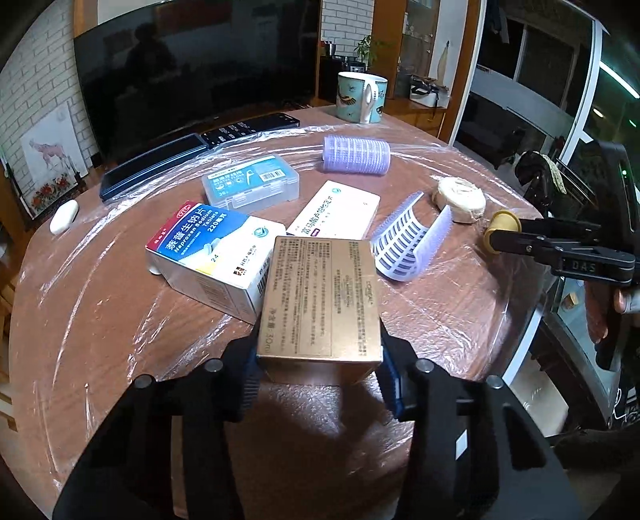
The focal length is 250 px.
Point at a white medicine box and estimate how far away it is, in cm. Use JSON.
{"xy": [340, 212], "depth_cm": 18.7}
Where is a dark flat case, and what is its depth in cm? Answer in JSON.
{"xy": [151, 164], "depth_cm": 24.2}
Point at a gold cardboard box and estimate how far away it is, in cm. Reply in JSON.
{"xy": [320, 296], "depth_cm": 9.5}
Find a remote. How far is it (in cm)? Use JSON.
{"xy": [248, 128], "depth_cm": 31.7}
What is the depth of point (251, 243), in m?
0.13
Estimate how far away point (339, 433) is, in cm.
10.7
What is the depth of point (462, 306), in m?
0.16
